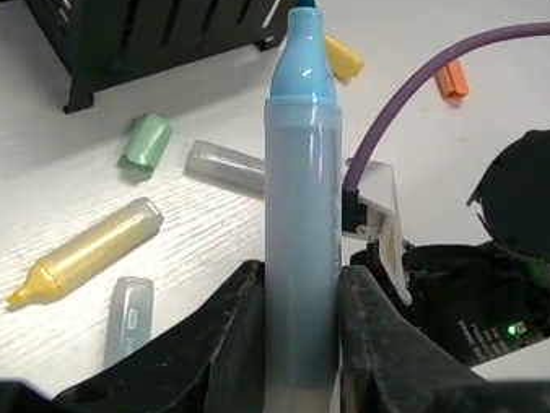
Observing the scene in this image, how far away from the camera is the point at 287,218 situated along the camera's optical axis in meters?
0.125

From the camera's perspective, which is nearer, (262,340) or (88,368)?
(262,340)

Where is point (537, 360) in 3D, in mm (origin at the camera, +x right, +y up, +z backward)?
(206, -121, -482)

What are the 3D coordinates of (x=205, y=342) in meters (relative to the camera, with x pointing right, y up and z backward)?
(-0.010, -0.020, -0.096)

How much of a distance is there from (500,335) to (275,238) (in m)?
0.224

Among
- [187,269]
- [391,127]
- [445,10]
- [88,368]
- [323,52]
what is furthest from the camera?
[445,10]

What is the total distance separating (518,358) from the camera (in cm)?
47.7

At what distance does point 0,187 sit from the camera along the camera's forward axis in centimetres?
39.8

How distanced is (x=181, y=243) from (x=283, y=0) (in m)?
0.192

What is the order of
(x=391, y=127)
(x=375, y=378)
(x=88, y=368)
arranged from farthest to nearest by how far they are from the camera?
(x=391, y=127)
(x=88, y=368)
(x=375, y=378)

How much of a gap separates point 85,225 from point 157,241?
0.045 m

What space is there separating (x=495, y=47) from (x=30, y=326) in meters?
0.508

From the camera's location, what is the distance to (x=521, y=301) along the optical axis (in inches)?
12.05

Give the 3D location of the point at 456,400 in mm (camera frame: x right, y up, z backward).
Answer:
(10, -11, -34)

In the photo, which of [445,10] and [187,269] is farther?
[445,10]

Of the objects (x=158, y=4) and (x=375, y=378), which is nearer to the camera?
(x=375, y=378)

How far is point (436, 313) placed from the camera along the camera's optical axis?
0.321 metres

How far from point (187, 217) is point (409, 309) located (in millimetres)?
179

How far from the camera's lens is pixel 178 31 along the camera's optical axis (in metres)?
0.422

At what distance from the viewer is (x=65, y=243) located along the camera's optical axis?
0.392 m

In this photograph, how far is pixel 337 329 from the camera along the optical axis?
0.099 metres

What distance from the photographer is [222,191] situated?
1.479 feet
